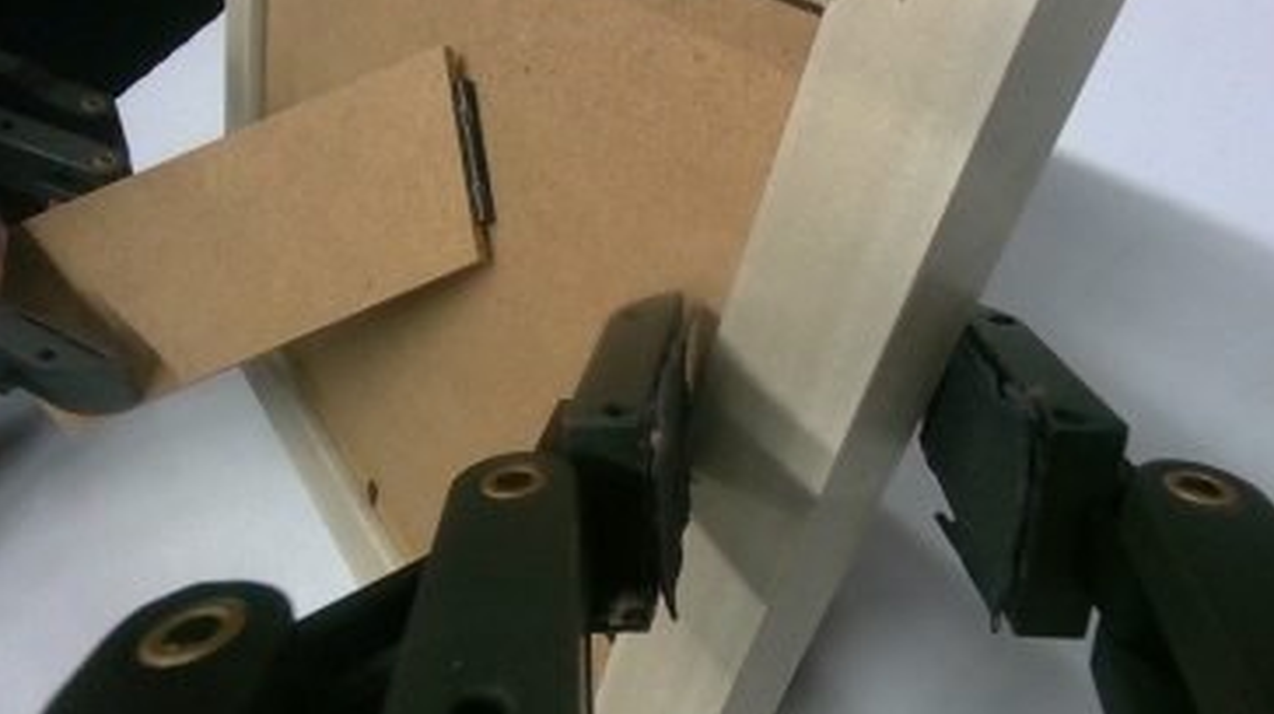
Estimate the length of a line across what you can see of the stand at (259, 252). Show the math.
Actual size: about 5.2 cm
Opposite edges: (213, 144), (297, 340)
Size in the image = sqrt((297 - 213)^2 + (340 - 144)^2) = 213 px
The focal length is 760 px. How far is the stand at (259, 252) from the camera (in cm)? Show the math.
Depth = focal length * actual size / size in the image = 760 * 5.2 / 213 = 18.6 cm
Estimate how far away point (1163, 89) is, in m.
0.21
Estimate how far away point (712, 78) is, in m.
0.10
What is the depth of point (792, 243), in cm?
8.6
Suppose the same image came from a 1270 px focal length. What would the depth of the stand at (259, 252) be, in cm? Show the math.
Depth = focal length * actual size / size in the image = 1270 * 5.2 / 213 = 31.0 cm
